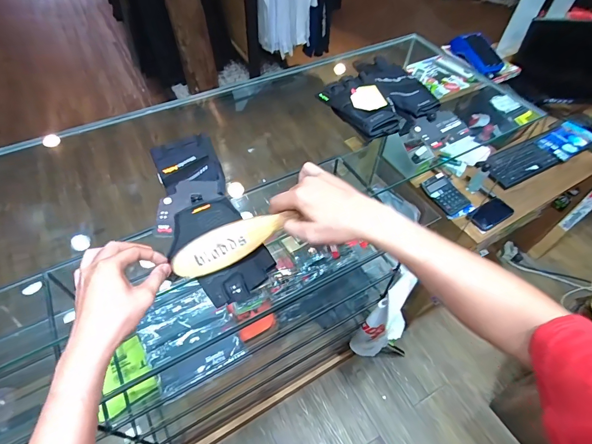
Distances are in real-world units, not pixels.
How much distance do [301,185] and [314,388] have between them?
4.200 feet

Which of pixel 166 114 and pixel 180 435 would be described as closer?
pixel 180 435

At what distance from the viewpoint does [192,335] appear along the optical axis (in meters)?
1.018

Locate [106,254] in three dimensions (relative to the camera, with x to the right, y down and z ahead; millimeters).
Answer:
(-235, 40, 428)

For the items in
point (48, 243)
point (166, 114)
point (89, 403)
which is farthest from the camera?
point (166, 114)

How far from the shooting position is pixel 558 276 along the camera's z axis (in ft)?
5.987

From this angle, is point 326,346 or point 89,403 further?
point 326,346

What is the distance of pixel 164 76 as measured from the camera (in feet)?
8.170

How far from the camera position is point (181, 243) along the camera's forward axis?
1.588 ft

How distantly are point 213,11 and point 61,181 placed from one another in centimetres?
143.5

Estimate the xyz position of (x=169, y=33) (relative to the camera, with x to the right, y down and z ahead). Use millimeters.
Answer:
(-844, -1252, 2302)

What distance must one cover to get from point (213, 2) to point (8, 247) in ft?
6.073

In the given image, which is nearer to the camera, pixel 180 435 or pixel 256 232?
pixel 256 232

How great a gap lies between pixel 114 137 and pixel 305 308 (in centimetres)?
170.5

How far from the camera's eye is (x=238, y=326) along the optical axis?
1055mm

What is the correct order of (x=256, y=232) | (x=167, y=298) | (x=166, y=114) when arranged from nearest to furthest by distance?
(x=256, y=232) → (x=167, y=298) → (x=166, y=114)

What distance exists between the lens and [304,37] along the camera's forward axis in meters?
2.375

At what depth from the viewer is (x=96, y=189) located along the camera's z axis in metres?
2.053

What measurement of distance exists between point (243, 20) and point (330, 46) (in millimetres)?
706

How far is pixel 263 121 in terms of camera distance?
2434 mm

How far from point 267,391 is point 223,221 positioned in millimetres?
1132

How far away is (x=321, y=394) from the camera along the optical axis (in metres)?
1.450

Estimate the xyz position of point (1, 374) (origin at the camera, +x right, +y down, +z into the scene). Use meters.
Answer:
(-1.243, 0.643, 1.459)
